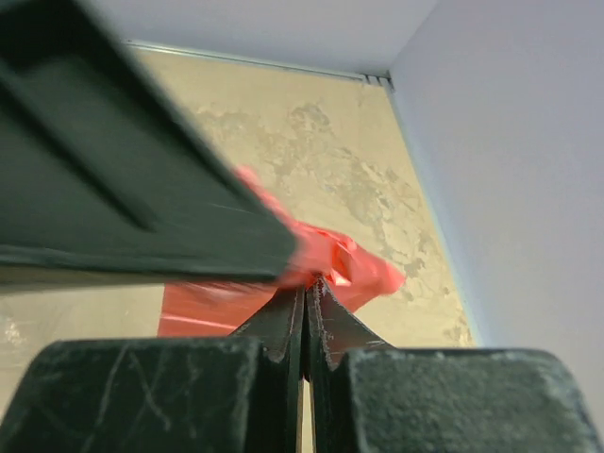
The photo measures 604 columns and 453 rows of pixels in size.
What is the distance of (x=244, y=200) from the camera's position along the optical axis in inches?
3.64

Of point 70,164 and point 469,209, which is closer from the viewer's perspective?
point 70,164

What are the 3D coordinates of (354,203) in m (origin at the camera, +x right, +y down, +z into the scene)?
(0.076, -0.049, 0.629)

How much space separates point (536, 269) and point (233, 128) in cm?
51.6

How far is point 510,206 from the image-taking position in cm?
58.9

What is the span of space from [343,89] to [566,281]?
511 millimetres

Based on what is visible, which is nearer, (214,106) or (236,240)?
(236,240)

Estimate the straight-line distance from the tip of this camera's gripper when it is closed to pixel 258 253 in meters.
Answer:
0.062

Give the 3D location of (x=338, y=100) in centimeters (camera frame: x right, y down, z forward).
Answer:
(5.6, -25.5, 71.8)

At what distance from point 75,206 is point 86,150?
1.2cm

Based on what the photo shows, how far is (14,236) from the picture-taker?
0.072 m

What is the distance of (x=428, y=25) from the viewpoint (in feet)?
2.372

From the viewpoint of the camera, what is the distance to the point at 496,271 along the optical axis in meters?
0.614

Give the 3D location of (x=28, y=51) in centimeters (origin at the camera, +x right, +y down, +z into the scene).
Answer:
(-6.0, -3.9, 7.8)

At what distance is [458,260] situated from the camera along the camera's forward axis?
26.31 inches

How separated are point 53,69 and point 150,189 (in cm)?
3.5

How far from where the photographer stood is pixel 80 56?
0.279 feet

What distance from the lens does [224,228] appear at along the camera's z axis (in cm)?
8.9

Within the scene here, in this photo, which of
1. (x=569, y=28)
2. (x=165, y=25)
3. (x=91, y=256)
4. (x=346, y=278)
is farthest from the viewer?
(x=165, y=25)

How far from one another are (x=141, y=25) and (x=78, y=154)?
66.3 centimetres

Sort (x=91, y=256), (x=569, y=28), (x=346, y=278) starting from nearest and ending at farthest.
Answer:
(x=91, y=256) < (x=346, y=278) < (x=569, y=28)

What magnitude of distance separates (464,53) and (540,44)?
0.454 ft

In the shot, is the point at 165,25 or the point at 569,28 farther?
the point at 165,25

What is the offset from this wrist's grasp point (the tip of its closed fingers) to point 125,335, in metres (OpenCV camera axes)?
(-0.208, 0.099, 0.269)

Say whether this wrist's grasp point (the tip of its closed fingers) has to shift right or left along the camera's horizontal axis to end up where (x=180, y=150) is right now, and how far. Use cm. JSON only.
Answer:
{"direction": "left", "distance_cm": 3.0}

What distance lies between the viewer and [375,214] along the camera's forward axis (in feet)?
2.091

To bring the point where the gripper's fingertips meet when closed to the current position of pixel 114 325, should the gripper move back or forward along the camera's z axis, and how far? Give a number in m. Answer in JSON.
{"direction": "forward", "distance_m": 0.269}
